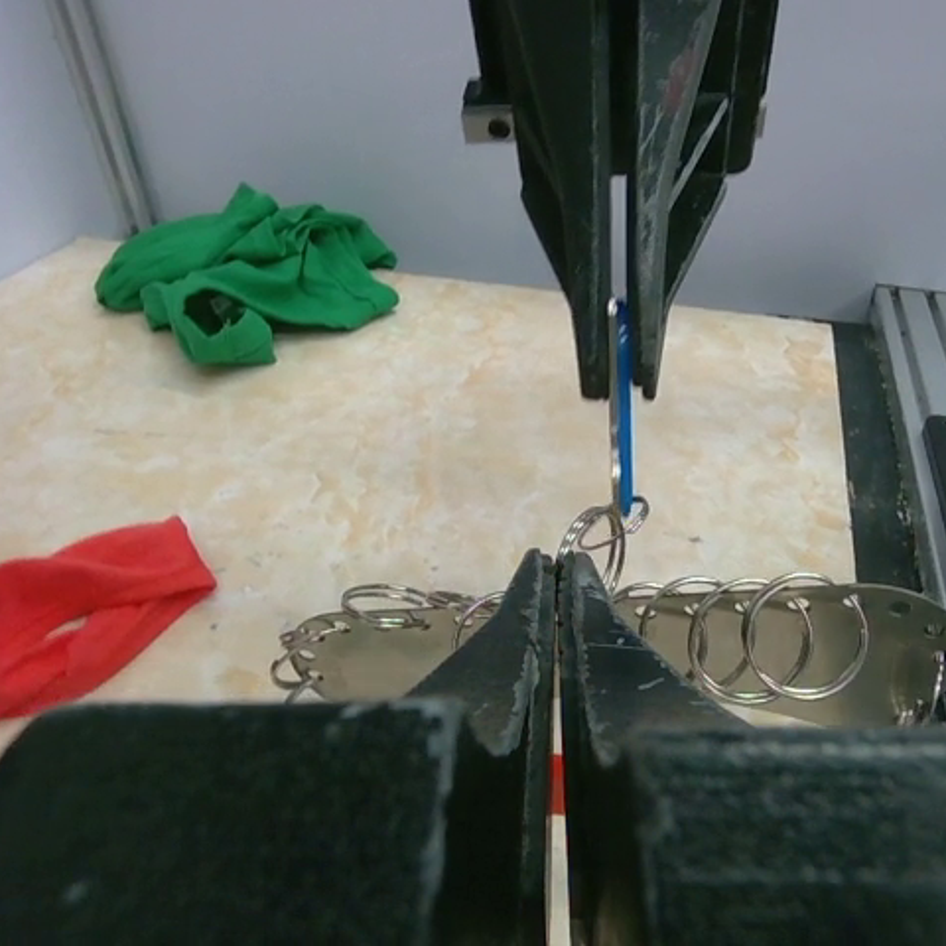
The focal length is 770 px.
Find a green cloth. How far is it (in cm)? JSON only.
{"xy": [227, 276], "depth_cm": 56.6}
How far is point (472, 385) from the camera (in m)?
0.540
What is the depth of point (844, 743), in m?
0.034
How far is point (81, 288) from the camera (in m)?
0.651
